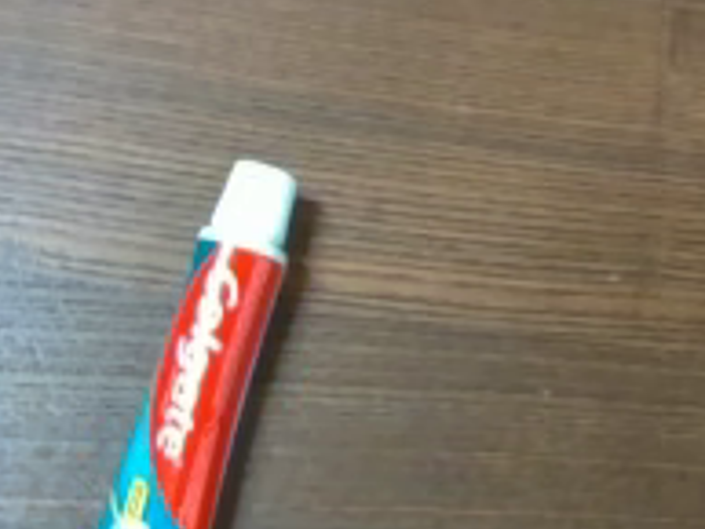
**Question:** Depth to the surface at (140, 5), please. Measure in centimeters.
**Answer:** About 34.3 cm

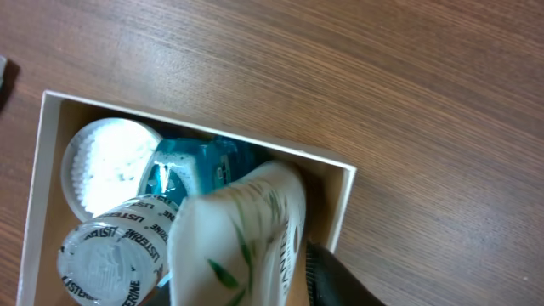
**Question:** Depth to the surface at (398, 52), please. Measure in centimeters.
**Answer:** About 23.5 cm

